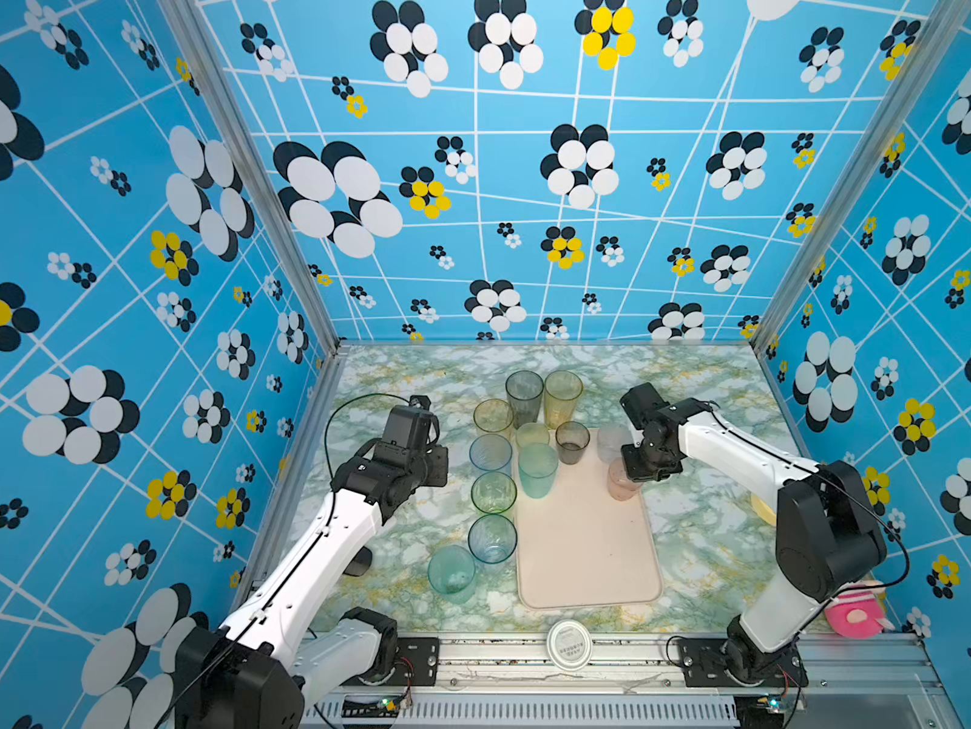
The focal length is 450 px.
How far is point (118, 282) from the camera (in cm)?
62.7
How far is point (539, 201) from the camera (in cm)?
96.6
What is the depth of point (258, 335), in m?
0.920
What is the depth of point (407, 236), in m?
1.026
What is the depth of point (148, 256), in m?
0.669
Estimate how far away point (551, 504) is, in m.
0.939
